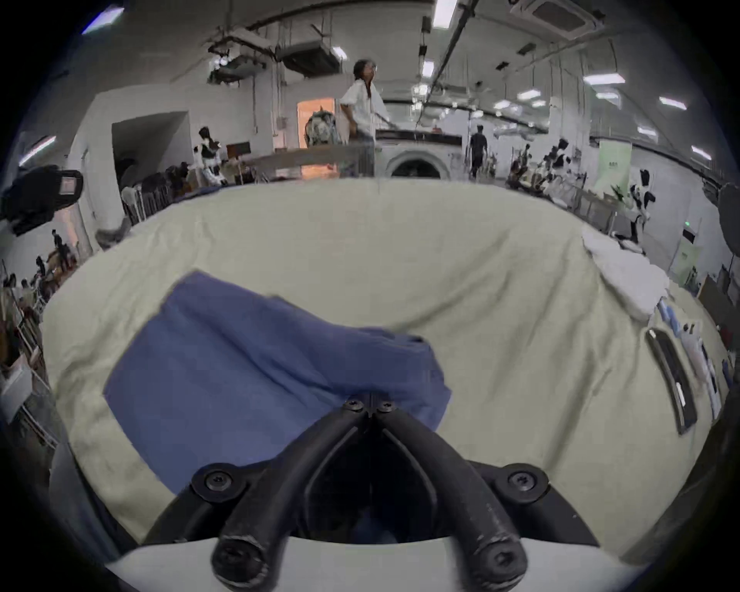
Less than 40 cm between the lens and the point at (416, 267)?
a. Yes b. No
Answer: a
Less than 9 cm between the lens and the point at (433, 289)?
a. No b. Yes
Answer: a
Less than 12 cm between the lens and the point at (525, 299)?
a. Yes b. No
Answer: b
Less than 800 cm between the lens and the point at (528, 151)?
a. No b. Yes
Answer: b
